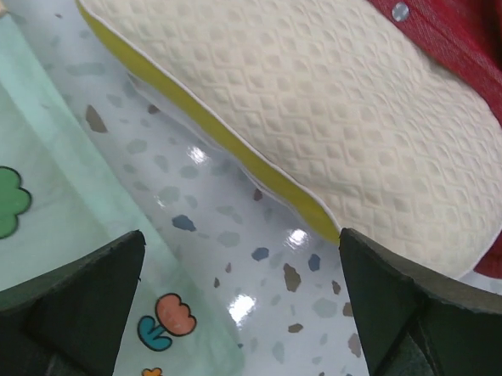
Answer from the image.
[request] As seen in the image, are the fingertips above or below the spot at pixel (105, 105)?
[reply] Below.
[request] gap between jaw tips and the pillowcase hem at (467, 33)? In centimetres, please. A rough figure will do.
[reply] 24 centimetres.
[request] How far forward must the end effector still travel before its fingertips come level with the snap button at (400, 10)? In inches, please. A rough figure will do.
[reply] 7 inches.
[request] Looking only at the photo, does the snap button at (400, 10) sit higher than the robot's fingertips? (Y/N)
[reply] Y.
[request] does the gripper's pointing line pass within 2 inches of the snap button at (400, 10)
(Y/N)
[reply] N.
